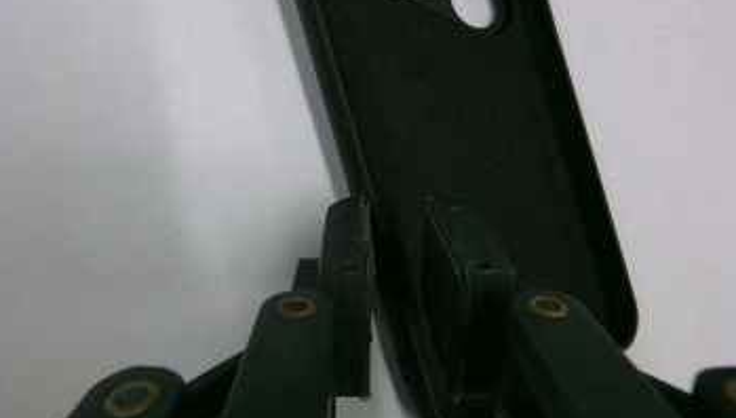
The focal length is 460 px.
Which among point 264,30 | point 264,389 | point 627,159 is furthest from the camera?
point 627,159

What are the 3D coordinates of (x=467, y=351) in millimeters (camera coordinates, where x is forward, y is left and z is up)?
(74, -16, -23)

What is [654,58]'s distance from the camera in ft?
0.590

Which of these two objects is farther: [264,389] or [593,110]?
[593,110]

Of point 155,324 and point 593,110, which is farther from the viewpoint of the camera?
point 593,110

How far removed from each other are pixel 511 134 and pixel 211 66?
0.288 ft

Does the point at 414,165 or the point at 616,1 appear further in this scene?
the point at 616,1

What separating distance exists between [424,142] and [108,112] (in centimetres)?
7.9

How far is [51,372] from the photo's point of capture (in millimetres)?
88

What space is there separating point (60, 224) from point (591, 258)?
14.4 cm

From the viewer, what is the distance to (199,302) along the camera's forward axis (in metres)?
0.101

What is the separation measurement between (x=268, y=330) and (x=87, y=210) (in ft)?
0.194

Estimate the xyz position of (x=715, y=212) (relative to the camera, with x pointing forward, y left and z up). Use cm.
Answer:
(17.9, -13.5, -0.1)

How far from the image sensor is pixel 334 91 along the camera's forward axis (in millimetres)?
116

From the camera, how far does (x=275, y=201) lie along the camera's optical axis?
0.365ft

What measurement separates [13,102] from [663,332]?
7.74 inches

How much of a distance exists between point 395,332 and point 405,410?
2.1 centimetres

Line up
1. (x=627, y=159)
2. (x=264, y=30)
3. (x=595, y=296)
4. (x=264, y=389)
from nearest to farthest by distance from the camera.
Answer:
(x=264, y=389), (x=264, y=30), (x=595, y=296), (x=627, y=159)

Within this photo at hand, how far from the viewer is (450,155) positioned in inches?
5.14

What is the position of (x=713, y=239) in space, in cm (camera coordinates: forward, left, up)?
(17.6, -13.1, -1.2)

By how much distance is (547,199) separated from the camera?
0.465ft

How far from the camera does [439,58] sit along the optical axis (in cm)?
13.5

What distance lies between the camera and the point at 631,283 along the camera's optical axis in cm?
14.4
